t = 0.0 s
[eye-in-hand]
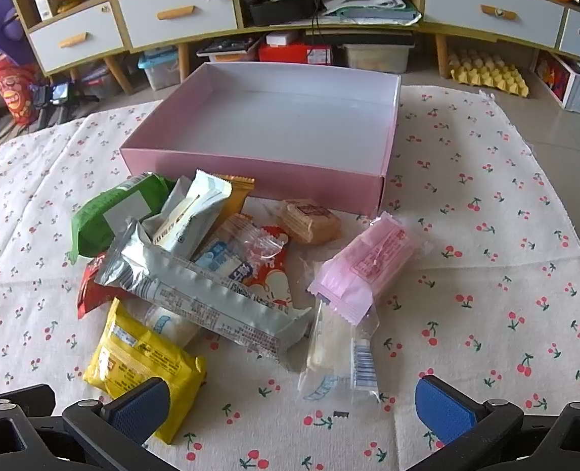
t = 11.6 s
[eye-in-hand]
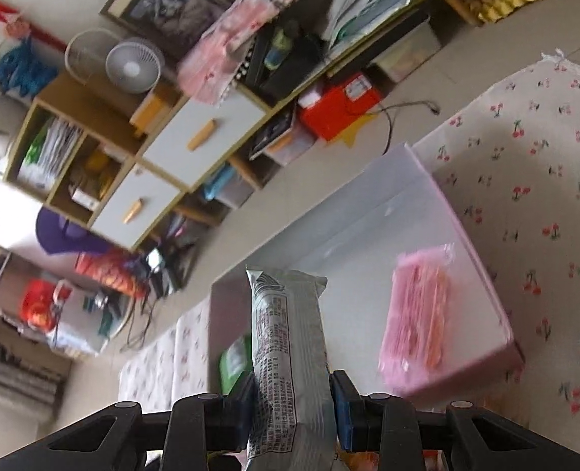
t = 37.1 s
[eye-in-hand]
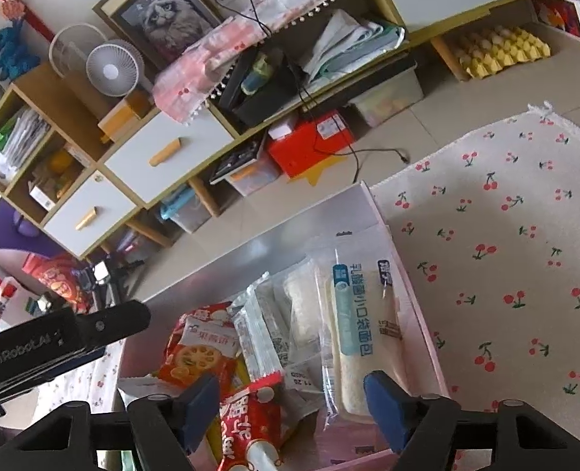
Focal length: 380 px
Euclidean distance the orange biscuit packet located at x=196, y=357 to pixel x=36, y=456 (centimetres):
20.1
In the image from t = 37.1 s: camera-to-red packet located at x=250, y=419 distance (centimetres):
17.4
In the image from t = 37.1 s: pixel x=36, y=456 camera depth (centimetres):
5.2
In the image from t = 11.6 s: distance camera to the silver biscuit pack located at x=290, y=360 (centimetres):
12.0
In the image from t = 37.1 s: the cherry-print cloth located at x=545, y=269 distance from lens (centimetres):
18.9
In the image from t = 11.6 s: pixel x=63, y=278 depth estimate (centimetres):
175.9
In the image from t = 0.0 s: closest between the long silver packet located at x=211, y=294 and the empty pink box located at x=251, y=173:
long silver packet
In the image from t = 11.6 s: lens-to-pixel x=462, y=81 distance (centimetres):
81.5
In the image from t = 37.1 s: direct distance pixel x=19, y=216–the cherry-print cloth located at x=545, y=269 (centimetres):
152.8
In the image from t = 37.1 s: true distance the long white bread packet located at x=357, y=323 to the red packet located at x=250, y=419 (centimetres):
7.4
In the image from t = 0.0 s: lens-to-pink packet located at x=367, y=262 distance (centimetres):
23.5
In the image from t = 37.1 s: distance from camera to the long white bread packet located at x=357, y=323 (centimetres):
18.3
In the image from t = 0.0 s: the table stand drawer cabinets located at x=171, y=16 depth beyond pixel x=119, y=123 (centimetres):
51.5
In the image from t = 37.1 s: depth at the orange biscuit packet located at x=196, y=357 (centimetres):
24.8
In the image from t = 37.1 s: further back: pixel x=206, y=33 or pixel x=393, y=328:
pixel x=206, y=33
